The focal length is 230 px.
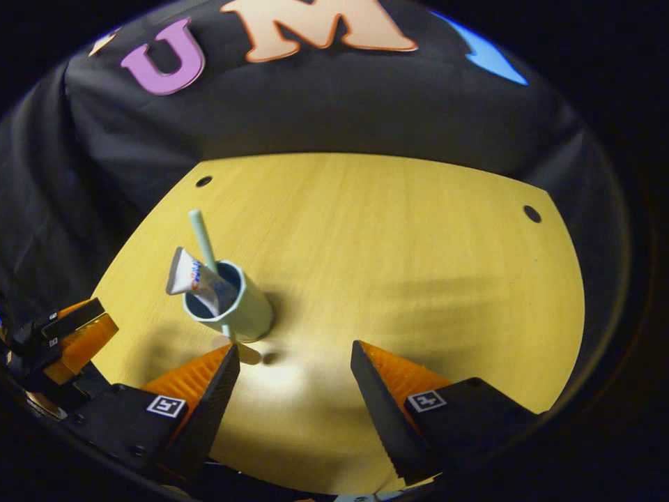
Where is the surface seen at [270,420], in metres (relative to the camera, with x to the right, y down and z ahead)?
(-0.065, 0.238, 0.192)

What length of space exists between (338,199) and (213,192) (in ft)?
1.037

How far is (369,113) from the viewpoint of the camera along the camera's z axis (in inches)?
16.98

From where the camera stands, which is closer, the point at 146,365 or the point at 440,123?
the point at 146,365

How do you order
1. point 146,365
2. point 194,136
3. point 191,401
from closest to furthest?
1. point 191,401
2. point 146,365
3. point 194,136

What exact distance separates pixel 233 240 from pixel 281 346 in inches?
9.21

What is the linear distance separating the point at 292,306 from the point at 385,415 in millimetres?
236

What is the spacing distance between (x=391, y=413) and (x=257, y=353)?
20.3cm

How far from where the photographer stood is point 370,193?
1.420 ft

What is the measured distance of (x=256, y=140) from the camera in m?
0.526

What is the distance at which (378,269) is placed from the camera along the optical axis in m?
0.322

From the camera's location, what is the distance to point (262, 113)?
0.447 metres

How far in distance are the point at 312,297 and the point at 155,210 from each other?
52.7 centimetres

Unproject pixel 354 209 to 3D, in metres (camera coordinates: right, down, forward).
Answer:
(0.038, -0.086, 0.406)

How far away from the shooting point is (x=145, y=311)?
28.0 centimetres

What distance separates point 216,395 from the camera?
0.251ft

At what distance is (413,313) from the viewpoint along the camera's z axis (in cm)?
27.4

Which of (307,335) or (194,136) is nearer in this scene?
(307,335)

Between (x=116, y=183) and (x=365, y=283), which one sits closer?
(x=365, y=283)

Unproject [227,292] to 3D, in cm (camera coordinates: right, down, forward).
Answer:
(-10.3, 4.6, 19.7)

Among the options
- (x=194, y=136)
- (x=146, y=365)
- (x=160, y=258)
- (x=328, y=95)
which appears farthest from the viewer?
(x=194, y=136)

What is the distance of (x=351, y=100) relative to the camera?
0.406m

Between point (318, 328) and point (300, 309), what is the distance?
3.9 cm
